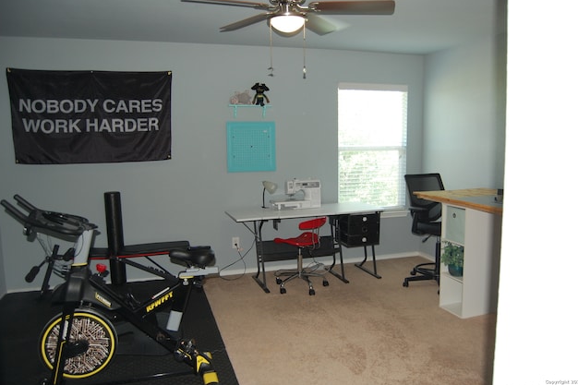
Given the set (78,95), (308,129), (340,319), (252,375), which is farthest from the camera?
(308,129)

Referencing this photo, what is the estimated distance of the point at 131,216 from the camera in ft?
13.7

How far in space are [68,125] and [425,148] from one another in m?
3.99

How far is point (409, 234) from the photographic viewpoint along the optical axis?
5131 millimetres

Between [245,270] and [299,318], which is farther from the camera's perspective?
[245,270]

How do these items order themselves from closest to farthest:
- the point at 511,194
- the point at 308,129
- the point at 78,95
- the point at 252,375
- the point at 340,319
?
the point at 511,194, the point at 252,375, the point at 340,319, the point at 78,95, the point at 308,129

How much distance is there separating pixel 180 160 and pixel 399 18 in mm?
2489

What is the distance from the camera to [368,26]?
361 centimetres

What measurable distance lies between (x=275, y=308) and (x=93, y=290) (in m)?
1.64

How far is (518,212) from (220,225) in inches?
156

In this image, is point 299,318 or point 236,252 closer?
point 299,318

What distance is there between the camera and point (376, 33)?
3.87 m

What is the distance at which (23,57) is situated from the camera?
3.76 m

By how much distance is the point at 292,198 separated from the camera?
442 cm

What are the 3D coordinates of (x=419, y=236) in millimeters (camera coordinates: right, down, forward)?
(1655, 562, 5154)

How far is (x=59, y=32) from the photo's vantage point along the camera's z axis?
3635 millimetres

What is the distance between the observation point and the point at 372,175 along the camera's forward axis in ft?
16.2

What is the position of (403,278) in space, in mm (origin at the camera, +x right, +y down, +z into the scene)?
(1210, 912, 4316)

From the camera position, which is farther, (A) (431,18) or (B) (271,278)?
(B) (271,278)

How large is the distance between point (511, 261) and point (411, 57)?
475 centimetres

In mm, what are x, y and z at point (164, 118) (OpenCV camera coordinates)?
(-1265, -752, 4140)

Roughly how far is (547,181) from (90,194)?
4178 millimetres

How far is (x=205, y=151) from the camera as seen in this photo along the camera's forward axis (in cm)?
432
